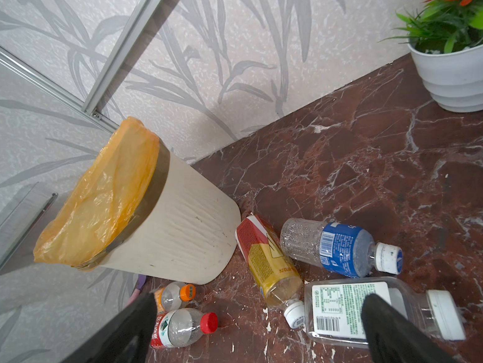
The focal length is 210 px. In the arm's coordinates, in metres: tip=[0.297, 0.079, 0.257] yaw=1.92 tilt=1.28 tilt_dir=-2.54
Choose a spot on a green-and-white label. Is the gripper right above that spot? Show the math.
Green-and-white label: at (349, 301)
Where the gripper would land: (390, 346)
Gap right in the image: about -0.022 m
Gap up in the image: about 0.040 m
Image right, in the arm's axes = (cos(yaw), sin(yaw)) = (cos(1.92), sin(1.92)) = (-0.342, 0.940)
Image up, in the arm's axes = (-sin(yaw), cos(yaw)) = (-0.940, -0.342)
Move = gap right * image right + gap up * image up = -0.022 * (-0.342, 0.940) + 0.040 * (-0.940, -0.342) = (-0.030, -0.034) m
New position = tip + move = (0.297, 0.079) + (-0.030, -0.034) = (0.267, 0.045) m
Length of the move = sqrt((-0.030)^2 + (-0.034)^2) = 0.045 m
Lined up (within 0.02 m)? 0.045 >= 0.02, so no
